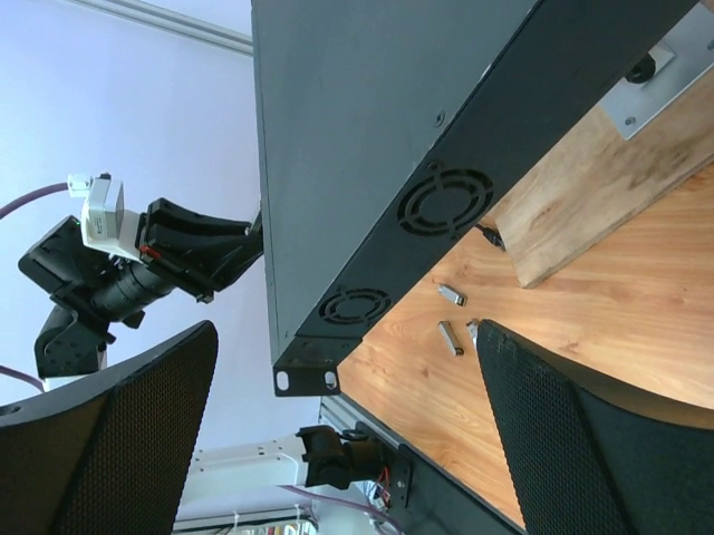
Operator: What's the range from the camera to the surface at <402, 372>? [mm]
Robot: It's roughly 717 millimeters from the lens.
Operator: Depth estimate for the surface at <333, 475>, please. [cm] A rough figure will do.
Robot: Its depth is about 66 centimeters.
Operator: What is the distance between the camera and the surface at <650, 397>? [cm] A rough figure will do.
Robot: The surface at <650, 397> sits about 8 centimeters away.
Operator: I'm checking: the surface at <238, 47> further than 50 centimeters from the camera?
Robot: Yes.
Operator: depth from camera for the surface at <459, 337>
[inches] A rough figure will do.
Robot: Estimated at 23 inches.
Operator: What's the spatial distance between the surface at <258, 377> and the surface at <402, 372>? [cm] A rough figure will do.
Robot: roughly 39 centimeters
